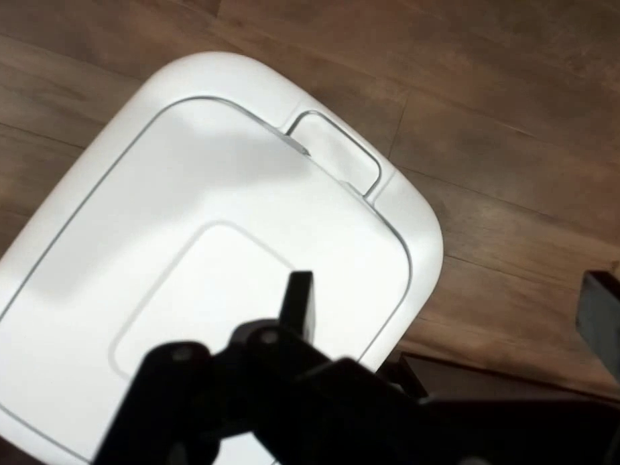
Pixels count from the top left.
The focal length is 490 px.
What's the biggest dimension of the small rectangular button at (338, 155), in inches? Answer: 3.4 in.
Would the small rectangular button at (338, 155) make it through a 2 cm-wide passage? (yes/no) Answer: No.
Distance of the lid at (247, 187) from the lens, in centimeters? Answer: 41.1 cm.
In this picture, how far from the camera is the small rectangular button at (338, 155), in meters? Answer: 0.427 m.
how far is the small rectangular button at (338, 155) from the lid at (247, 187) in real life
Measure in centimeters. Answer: 8.2 cm.
